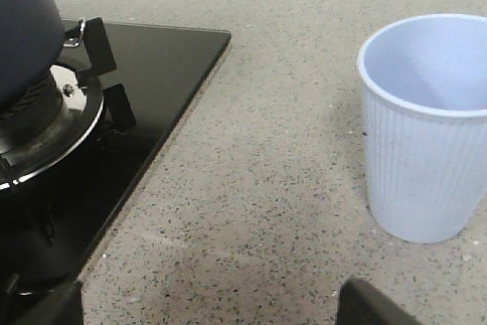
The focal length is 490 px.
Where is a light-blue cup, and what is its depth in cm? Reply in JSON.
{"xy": [448, 77], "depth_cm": 27.1}
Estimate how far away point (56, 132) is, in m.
0.40
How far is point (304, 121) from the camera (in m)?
0.38
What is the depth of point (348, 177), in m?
0.34
